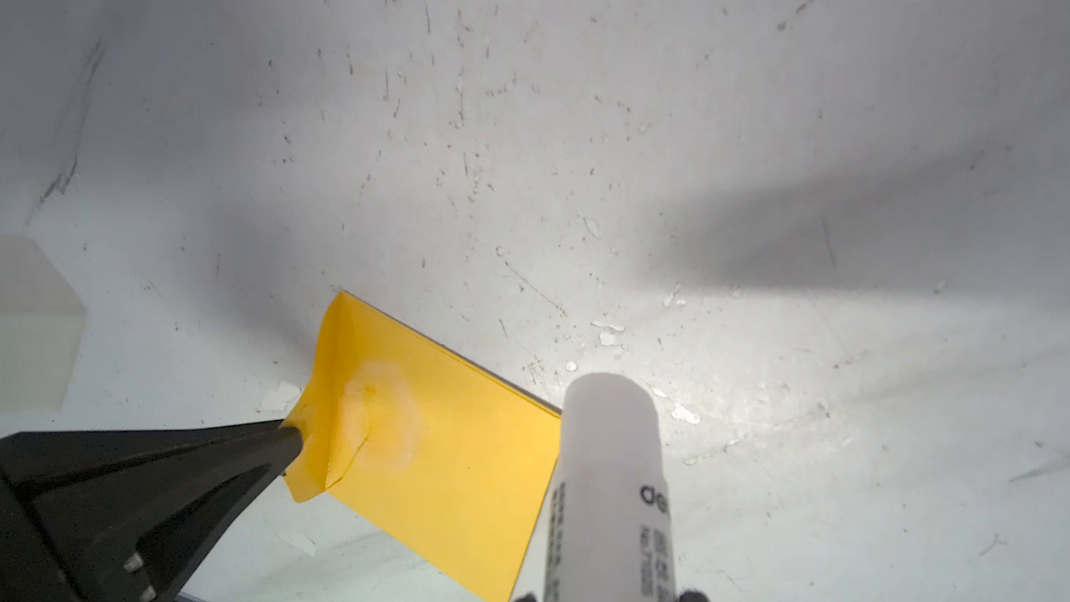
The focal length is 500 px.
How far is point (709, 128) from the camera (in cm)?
14.0
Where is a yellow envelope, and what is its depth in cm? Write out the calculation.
Position in the image: (428, 444)
Opposite edges: (305, 388), (538, 513)
Size in the image = sqrt((538 - 305)^2 + (513 - 388)^2) = 264 px
Real size: about 11.4 cm
Distance = focal length * real size / size in the image = 500 * 11.4 / 264 = 21.6 cm
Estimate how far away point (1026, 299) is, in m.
0.127
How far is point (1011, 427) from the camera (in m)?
0.137
